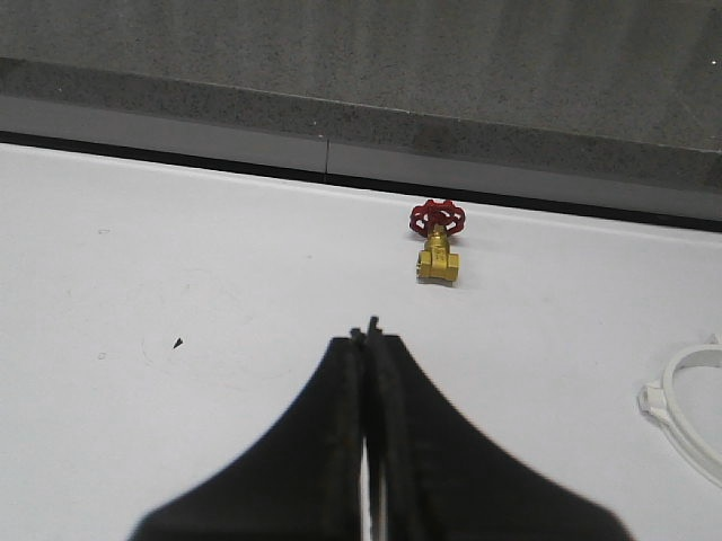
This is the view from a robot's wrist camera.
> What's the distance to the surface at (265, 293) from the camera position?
Depth: 46.0 cm.
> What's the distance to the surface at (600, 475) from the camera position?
Depth: 36.6 cm.
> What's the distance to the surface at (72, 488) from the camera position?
Depth: 32.5 cm.
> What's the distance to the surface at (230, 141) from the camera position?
Depth: 56.9 cm.
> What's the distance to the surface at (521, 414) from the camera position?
Depth: 39.6 cm.
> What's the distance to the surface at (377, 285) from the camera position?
Depth: 48.1 cm.
